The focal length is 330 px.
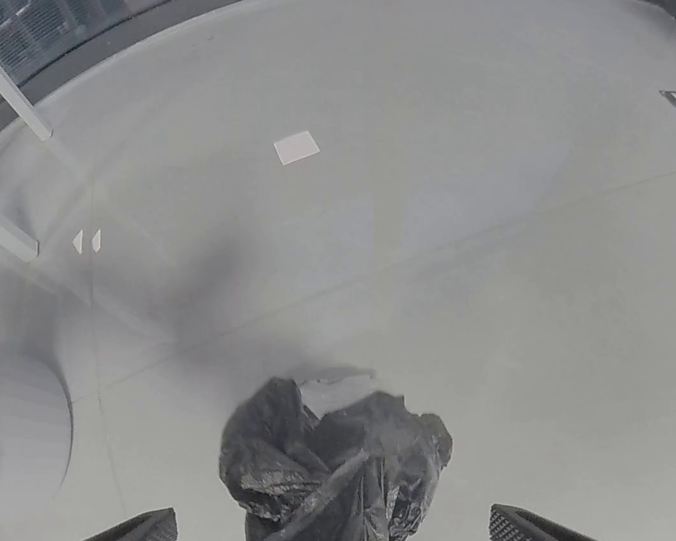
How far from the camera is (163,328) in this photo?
0.284m

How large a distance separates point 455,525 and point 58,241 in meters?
0.554

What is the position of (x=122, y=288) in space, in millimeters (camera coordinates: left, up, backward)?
(229, -10, -313)

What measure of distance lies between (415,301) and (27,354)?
44.2cm

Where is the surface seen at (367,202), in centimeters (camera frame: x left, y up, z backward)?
(-2.9, 6.9, -34.0)

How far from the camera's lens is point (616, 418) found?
21.0 centimetres

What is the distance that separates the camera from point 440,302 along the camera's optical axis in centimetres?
27.8

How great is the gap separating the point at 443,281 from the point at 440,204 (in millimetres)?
90

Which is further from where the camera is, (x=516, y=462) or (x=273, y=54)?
(x=273, y=54)

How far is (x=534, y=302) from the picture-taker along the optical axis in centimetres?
27.1

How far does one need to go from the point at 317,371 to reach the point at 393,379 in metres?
0.061

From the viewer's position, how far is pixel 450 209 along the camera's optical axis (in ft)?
1.080

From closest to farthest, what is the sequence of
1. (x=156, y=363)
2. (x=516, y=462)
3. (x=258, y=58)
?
(x=516, y=462), (x=156, y=363), (x=258, y=58)

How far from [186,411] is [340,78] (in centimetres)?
47.7

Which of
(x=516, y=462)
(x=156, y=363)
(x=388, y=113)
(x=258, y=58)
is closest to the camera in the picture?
(x=516, y=462)

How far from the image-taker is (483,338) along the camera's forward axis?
0.844 ft

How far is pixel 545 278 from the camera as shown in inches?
11.15

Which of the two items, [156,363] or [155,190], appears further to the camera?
[155,190]

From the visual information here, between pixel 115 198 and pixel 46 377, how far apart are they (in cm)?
24.1

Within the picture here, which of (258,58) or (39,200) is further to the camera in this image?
(258,58)

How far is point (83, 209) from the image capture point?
392mm

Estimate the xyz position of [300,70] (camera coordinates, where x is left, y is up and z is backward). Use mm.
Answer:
(55, 315, -493)

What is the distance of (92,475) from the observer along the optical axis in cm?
21.6
